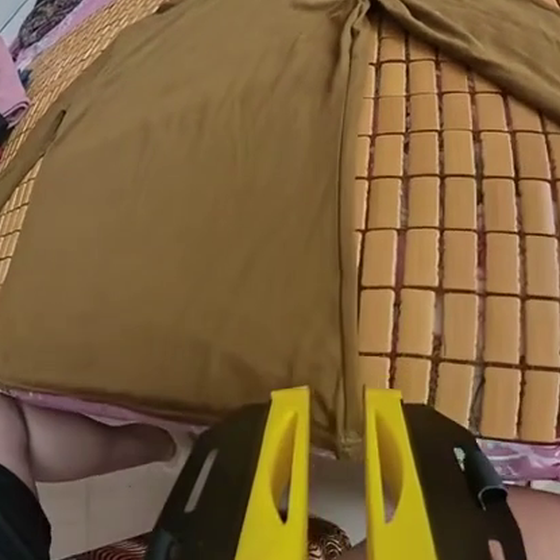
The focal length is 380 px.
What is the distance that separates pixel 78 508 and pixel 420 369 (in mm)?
1182

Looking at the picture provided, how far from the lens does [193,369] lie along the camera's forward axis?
0.262 meters

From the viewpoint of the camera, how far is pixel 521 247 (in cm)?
20.1

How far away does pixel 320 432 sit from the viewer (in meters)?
0.208

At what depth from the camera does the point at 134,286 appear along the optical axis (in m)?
0.318

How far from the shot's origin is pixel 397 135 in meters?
0.264

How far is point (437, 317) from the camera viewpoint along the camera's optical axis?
207 mm

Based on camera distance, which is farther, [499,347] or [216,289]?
[216,289]

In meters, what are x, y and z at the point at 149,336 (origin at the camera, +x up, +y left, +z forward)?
(-0.040, 0.104, 0.292)

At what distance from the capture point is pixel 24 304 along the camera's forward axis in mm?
401

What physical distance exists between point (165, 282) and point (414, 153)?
0.682ft

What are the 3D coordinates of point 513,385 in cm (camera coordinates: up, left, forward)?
(-5.1, -12.6, 17.3)

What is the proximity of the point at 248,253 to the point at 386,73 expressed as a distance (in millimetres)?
186

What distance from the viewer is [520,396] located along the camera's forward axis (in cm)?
17.0

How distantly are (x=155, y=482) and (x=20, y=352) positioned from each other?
640 millimetres

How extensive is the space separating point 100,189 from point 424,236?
0.337m

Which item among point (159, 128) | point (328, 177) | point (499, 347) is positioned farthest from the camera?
point (159, 128)

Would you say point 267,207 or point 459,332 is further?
point 267,207

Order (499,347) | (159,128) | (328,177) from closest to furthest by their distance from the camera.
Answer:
(499,347), (328,177), (159,128)

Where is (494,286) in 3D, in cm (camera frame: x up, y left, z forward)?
(0.2, -12.2, 19.7)

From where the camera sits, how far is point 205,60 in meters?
0.409

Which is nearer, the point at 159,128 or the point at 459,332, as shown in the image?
the point at 459,332

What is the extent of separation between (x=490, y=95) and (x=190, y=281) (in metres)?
0.263
